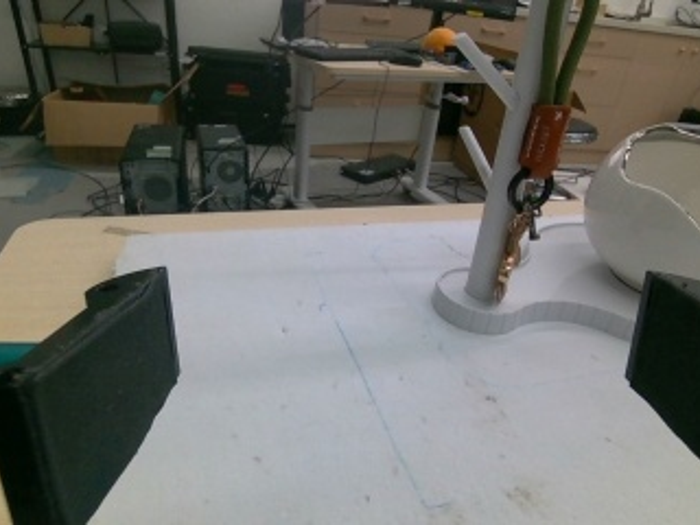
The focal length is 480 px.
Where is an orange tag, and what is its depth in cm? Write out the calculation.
Pixel: (539, 156)
Endpoints: (535, 175), (551, 107)
Size in the image = √((551 − 535)² + (175 − 107)²) = 70 px
Physical size ≈ 3.5 cm
Depth = focal length × physical size / size in the image = 480 × 3.5 / 70 = 24.0 cm
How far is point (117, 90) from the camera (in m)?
2.35
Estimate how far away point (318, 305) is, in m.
0.31
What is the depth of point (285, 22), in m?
1.64
